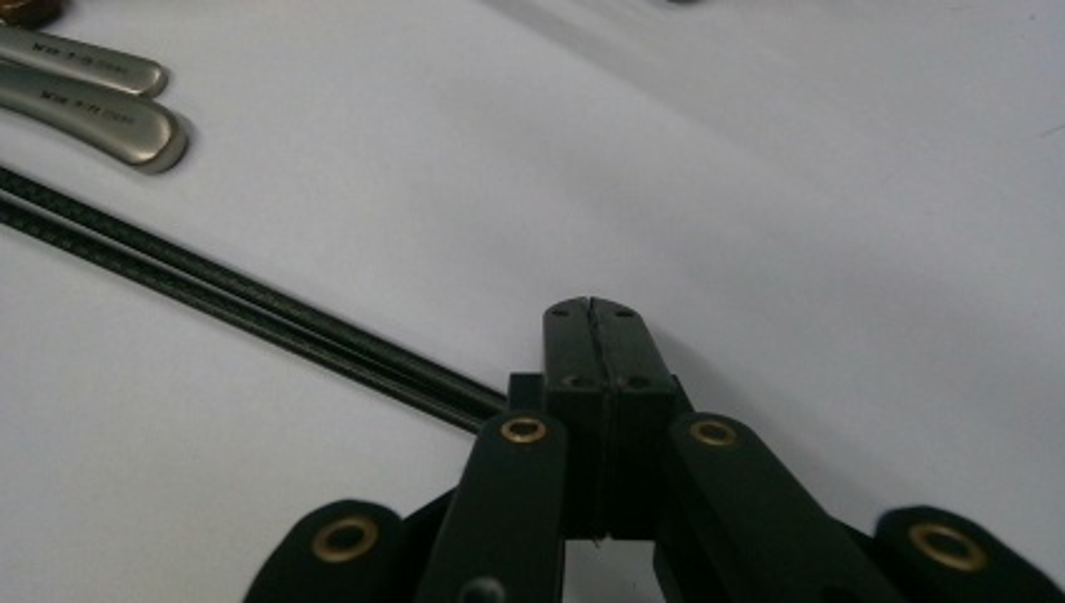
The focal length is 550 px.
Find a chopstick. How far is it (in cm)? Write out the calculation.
Pixel: (116, 244)
Endpoints: (235, 324), (255, 281)
Apparent size = √((255 - 235)² + (324 - 281)²) = 47 px
Real size ≈ 1.1 cm
Distance = focal length · real size / apparent size = 550 · 1.1 / 47 = 12.9 cm
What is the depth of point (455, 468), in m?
0.097
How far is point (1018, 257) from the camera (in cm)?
12.4
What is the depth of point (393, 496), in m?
0.091
